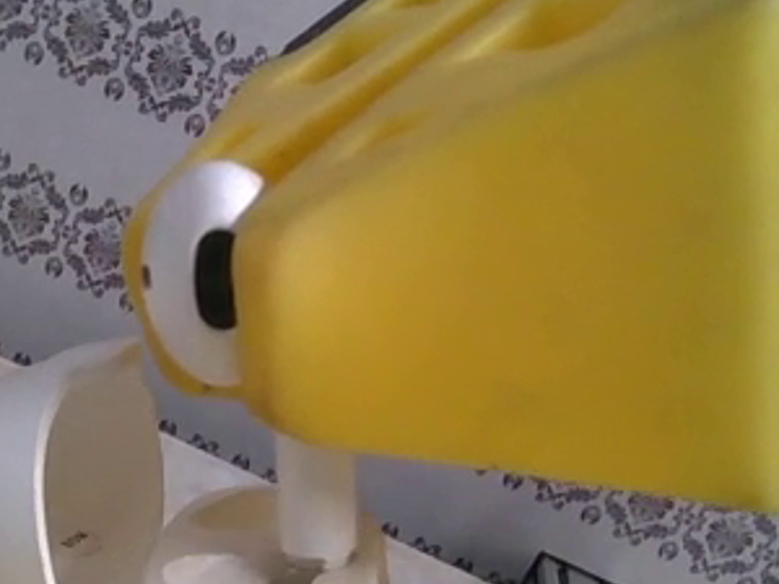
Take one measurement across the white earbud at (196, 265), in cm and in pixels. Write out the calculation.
Actual span ~ 1.5 cm
Edges: (184, 370), (209, 161)
Apparent span = sqrt((209 - 184)**2 + (370 - 161)**2) = 210 px
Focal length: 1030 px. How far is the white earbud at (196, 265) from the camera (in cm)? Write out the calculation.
Depth = focal length * actual span / apparent span = 1030 * 1.5 / 210 = 7.4 cm
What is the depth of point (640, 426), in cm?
6.5
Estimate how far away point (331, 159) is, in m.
0.07
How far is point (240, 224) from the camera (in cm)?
7.0
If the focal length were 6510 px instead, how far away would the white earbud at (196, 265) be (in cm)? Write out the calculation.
Depth = focal length * actual span / apparent span = 6510 * 1.5 / 210 = 46.5 cm
